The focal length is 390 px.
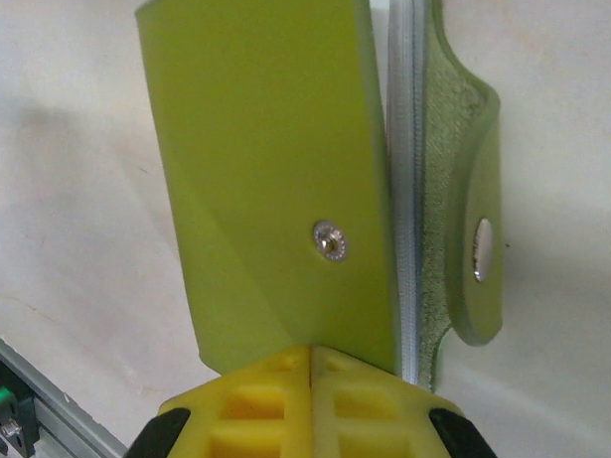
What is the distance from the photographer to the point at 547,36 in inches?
2.77

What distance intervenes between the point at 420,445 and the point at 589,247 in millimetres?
52

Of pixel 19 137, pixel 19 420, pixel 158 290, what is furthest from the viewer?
pixel 19 420

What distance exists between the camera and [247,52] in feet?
0.264

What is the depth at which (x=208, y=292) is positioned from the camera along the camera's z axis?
0.116 meters

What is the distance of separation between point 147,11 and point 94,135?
7.1 cm

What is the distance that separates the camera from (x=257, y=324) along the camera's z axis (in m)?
0.106

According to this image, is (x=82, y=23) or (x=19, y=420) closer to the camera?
(x=82, y=23)

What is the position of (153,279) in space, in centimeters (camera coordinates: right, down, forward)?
(-6.1, 2.0, 15.7)

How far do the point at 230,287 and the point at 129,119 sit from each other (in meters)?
0.075

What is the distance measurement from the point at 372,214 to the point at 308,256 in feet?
0.064

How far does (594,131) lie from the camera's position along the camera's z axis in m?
0.071

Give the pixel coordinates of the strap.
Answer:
(475, 246)

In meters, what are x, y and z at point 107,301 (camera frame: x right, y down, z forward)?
(-0.093, 0.034, 0.182)

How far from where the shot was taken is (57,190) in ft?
0.582

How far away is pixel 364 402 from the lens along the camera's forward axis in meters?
0.073

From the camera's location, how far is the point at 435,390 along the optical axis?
0.103 metres

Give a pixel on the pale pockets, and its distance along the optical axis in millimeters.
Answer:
[404, 176], 86 millimeters

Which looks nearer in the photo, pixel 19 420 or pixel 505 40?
pixel 505 40
